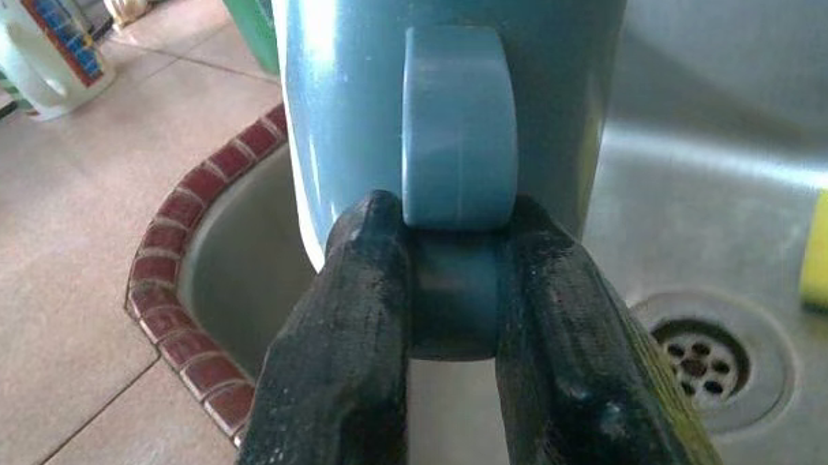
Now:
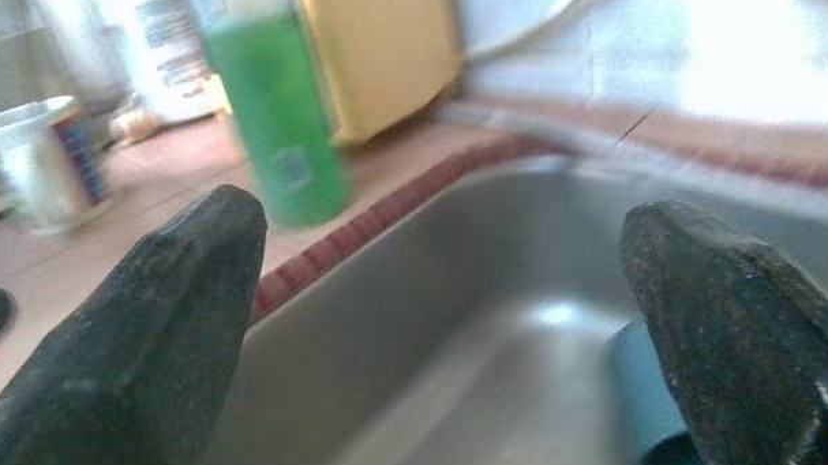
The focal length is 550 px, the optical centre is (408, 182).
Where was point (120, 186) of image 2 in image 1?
[114, 64]
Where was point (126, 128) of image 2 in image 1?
[112, 10]
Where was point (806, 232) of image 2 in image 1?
out of view
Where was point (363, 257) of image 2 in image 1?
hidden
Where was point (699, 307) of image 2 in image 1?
on the gripper
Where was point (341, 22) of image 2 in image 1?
out of view
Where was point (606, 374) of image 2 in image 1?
[635, 191]
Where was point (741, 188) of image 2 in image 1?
out of view
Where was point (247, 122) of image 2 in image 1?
out of view
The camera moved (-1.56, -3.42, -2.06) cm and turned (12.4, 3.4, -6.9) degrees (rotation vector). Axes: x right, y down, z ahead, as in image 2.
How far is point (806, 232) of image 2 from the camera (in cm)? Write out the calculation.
Match in image 1: out of view, so can't triangulate
Depth by eye ≈ 30.2 cm
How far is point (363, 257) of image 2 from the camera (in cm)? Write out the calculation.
Match in image 1: hidden, so can't triangulate
Depth by eye ≈ 35.6 cm
